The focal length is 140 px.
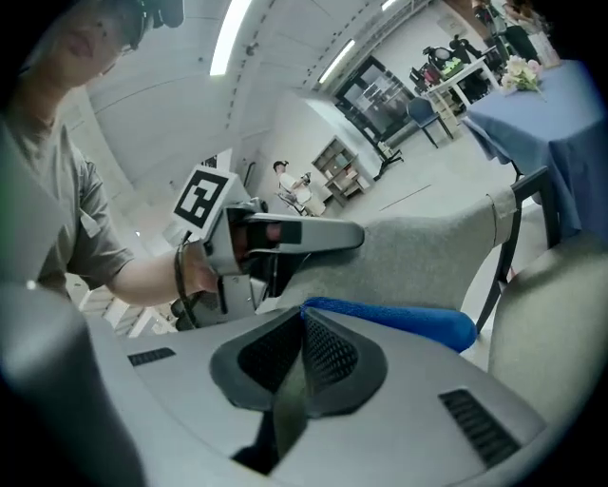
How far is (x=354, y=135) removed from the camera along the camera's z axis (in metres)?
2.839

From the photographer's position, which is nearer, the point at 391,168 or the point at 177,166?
the point at 177,166

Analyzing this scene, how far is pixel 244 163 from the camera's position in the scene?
3.933 meters

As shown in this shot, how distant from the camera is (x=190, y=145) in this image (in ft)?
5.890

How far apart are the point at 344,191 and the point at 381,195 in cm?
138.2

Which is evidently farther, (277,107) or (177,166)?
(277,107)

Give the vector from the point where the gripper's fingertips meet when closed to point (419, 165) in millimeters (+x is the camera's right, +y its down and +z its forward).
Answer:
(1765, -1179, 1592)

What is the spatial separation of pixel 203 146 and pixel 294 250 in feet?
10.315

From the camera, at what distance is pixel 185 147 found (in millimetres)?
1751

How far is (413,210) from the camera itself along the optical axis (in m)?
1.237

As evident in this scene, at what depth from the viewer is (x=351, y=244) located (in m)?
0.121

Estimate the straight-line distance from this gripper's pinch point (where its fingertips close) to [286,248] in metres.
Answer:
0.049

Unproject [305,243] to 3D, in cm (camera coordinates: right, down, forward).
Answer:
(0.1, 0.2, 12.2)

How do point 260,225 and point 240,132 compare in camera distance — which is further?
point 240,132

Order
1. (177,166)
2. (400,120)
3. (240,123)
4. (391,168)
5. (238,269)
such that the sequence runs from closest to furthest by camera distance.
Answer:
(238,269), (177,166), (240,123), (391,168), (400,120)

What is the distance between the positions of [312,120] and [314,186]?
1697 mm

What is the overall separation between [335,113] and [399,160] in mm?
1865

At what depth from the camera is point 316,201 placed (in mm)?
3731

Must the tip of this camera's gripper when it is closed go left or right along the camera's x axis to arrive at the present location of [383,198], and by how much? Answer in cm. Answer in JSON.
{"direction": "right", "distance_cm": 123.2}

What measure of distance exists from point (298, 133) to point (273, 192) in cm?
231.6

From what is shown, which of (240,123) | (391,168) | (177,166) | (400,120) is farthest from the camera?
(400,120)

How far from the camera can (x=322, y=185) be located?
12.257 feet

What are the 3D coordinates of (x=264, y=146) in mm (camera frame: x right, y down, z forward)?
(-1130, -2718, 3661)

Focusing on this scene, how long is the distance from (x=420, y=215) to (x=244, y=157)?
14.273 ft

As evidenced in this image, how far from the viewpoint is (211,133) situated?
199.4 cm

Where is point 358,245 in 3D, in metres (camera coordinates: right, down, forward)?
(0.048, 0.005, 0.121)
